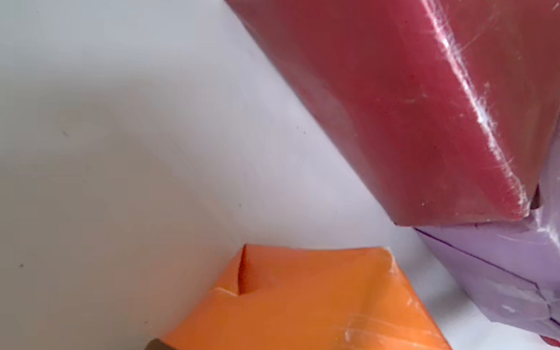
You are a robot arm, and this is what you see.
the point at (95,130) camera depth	15.7 centimeters.
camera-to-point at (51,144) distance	14.9 centimeters.
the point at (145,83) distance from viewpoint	16.9 centimeters.
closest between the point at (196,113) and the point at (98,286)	The point at (98,286).
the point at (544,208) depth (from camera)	19.7 centimeters.
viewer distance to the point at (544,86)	19.9 centimeters.
